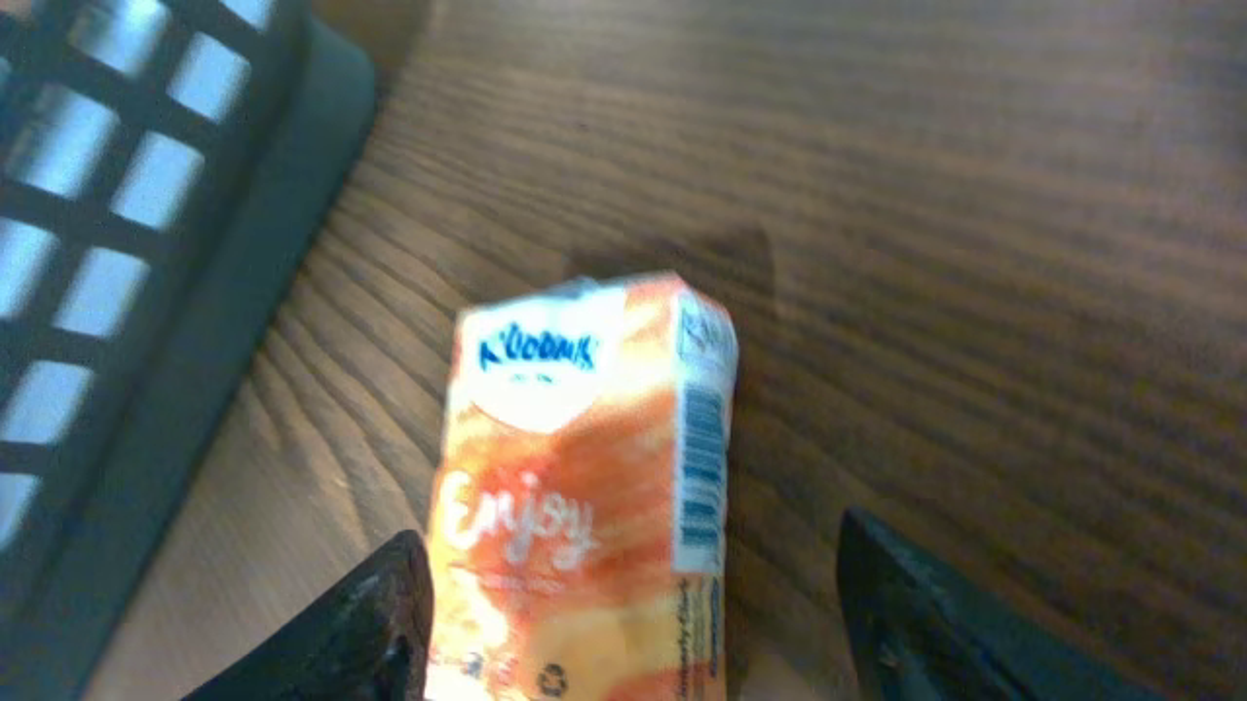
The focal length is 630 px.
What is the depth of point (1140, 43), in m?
0.101
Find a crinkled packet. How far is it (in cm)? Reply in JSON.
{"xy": [581, 476], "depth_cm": 10.4}
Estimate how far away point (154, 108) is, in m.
0.173
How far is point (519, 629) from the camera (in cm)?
10.0
